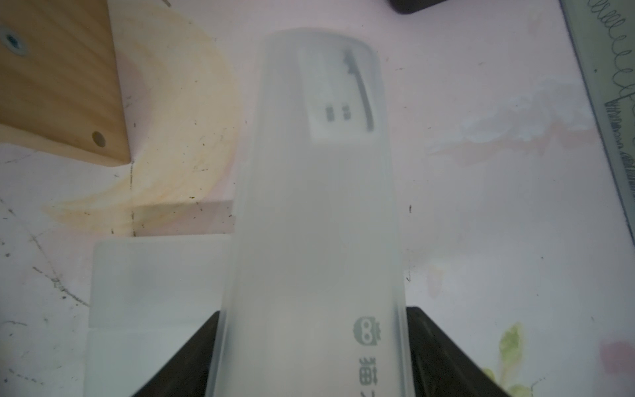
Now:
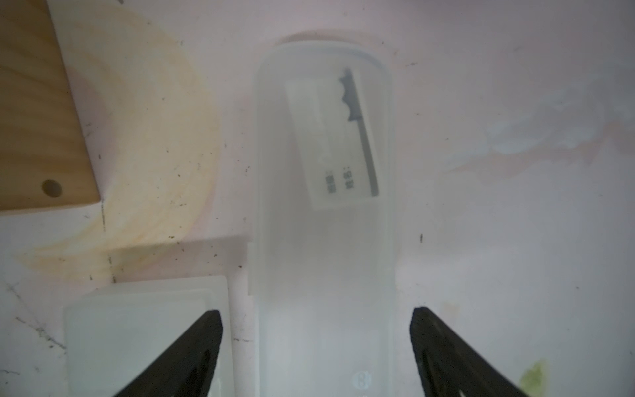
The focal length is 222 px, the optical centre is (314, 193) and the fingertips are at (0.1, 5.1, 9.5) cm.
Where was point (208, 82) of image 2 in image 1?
[235, 70]
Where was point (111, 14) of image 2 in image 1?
[159, 14]
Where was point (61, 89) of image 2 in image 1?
[110, 65]
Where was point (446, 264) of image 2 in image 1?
[432, 232]
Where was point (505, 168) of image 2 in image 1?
[476, 154]
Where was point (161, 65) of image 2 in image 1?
[197, 55]
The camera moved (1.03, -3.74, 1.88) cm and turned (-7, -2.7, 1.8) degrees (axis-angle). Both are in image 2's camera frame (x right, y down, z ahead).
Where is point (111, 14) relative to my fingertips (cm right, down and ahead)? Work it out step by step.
Match in image 1: (159, 14)
Lens distortion: small
Without the rotation = (159, 14) rotated by (7, 2.7, -1.8) degrees = (151, -23)
Disparity in x = 151 - 111 = 40 px
Pixels from centre = 151 - 314 = -163 px
Depth = (focal length * move right - pixels from centre * move ahead) / disparity = (222 * 1.03 - (-163) * 1.88) / 40 = (228.66 - (-306.44)) / 40 = 535.1 / 40 = 13.4 cm
Right of the camera ~ -12.3 cm
Down from the camera ~ -10.1 cm
From the fingertips = (right, down, depth) - fingertips = (-12.3, -10.1, 13.4) - (0.1, 5.1, 9.5) = (-12.4, -15.2, 3.9) cm
Between the fingers? no
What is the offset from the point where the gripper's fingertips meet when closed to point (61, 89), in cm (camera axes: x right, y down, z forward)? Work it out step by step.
Match in image 1: (110, 65)
Lens distortion: small, but non-square pixels can throw off triangulation
Estimated depth ~ 12.1 cm
Right of the camera ~ -13.8 cm
Down from the camera ~ -5.3 cm
From the fingertips = (right, down, depth) - fingertips = (-13.8, -5.3, 12.1) - (0.1, 5.1, 9.5) = (-13.9, -10.4, 2.6) cm
Between the fingers? no
